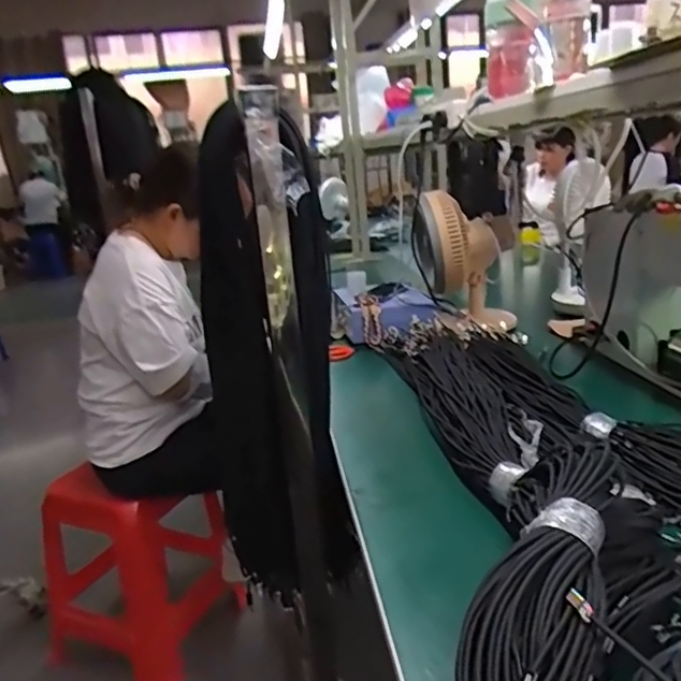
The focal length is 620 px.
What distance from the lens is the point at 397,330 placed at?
132.5cm

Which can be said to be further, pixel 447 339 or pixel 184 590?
pixel 184 590

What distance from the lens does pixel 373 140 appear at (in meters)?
2.147

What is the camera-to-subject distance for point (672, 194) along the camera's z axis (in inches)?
39.82

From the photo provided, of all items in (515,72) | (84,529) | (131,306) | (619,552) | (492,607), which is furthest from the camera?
(84,529)

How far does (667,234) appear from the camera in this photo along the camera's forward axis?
98.8 centimetres

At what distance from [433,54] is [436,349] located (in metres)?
1.525

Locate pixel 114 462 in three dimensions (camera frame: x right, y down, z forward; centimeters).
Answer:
(-48.3, 26.1, 131.6)

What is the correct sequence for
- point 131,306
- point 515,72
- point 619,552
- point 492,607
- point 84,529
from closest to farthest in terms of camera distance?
point 492,607 < point 619,552 < point 515,72 < point 131,306 < point 84,529

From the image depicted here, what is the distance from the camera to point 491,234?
1.370 m

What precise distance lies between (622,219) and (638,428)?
0.444m

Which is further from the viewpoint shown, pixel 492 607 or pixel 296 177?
pixel 296 177

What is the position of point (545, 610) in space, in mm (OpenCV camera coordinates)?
(133, 175, 400)

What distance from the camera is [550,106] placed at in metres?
0.831

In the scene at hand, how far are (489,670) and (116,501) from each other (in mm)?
1183

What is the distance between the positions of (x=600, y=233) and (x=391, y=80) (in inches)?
57.17

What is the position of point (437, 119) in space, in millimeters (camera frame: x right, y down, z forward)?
(189, -430, 1199)

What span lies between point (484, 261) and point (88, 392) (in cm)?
91.4

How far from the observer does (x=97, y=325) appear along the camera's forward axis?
1.202m

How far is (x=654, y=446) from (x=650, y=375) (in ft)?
1.168

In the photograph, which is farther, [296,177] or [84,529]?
[84,529]

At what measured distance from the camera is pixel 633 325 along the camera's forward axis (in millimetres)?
1080

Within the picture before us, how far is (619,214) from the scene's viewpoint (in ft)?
3.493
